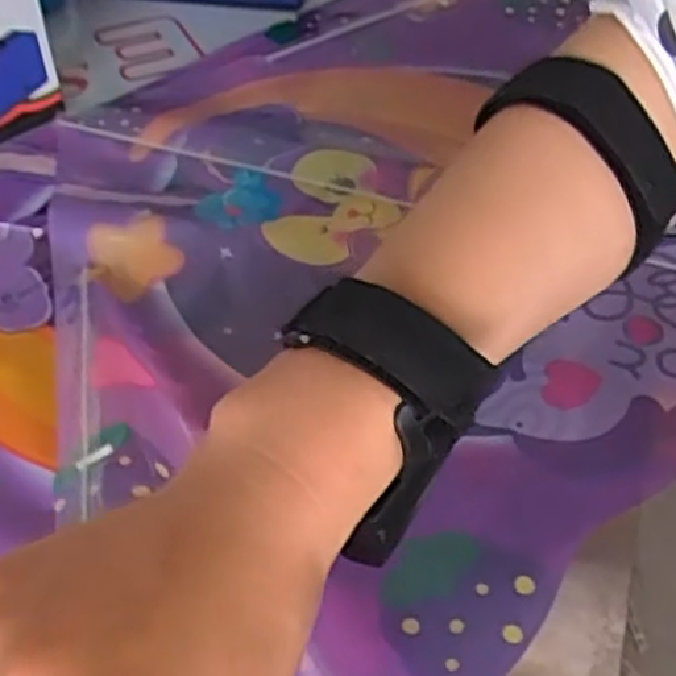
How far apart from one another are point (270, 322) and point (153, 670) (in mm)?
307

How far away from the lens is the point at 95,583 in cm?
20.9

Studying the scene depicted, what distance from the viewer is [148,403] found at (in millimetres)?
415

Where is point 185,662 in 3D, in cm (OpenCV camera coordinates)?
(-3.4, 7.3, 19.5)

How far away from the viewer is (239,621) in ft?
0.68

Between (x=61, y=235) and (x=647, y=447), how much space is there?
14.02 inches

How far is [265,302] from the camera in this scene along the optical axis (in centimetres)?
49.5

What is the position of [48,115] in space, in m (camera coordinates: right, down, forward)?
(-0.207, -0.159, 0.628)

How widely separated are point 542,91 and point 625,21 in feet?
0.13

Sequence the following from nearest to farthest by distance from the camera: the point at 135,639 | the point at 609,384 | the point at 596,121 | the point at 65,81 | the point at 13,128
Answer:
the point at 135,639 → the point at 596,121 → the point at 609,384 → the point at 13,128 → the point at 65,81

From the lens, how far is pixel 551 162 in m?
0.28

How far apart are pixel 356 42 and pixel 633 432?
42.4cm

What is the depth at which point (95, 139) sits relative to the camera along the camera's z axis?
613 mm

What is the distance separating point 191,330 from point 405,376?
0.855ft

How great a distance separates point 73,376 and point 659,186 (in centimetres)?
29.6

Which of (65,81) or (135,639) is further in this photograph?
(65,81)

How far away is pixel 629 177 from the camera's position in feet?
0.94

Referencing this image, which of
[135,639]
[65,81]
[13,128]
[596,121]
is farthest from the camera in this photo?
[65,81]

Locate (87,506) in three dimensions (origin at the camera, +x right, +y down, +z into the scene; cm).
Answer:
(-10.1, 6.8, 35.2)

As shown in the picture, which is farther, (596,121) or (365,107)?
(365,107)

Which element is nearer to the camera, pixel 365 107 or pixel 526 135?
pixel 526 135

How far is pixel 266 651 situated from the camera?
21.1 cm

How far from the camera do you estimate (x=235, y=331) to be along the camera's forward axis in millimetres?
482
